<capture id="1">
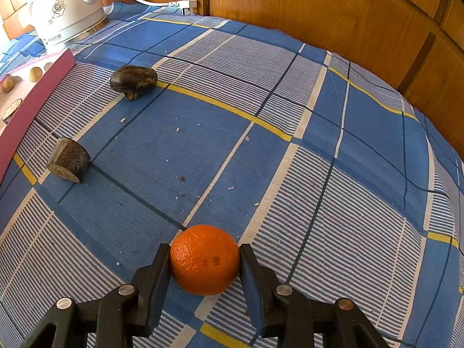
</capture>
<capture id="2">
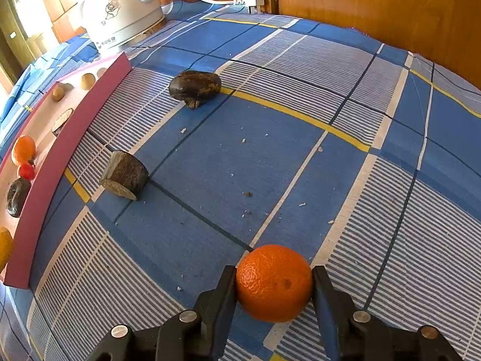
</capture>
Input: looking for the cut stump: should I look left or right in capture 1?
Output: left
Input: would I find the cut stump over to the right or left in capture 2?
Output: left
